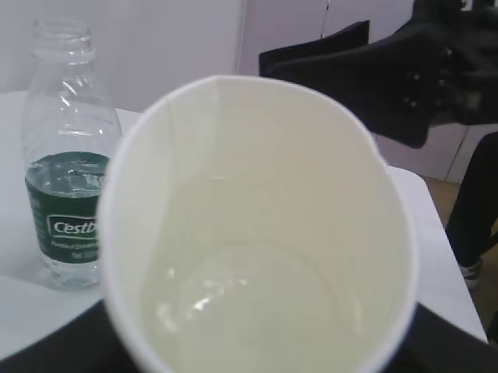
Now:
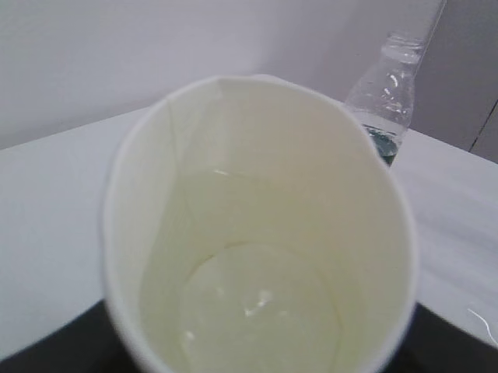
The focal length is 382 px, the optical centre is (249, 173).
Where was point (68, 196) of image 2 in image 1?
out of view
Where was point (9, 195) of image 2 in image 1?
out of view
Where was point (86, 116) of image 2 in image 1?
out of view
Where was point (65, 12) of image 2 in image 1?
out of view
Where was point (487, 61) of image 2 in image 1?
[296, 34]
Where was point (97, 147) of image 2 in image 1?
out of view
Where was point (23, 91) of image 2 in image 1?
out of view
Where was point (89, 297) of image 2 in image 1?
out of view
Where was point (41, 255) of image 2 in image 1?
out of view
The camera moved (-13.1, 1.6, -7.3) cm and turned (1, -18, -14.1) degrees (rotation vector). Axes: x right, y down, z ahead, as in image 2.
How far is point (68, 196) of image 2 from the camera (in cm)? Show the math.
Same point in image 1: out of view, so can't triangulate
Estimated depth ~ 34.2 cm
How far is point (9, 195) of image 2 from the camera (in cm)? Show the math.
Same point in image 1: out of view, so can't triangulate
Estimated depth ~ 32.9 cm
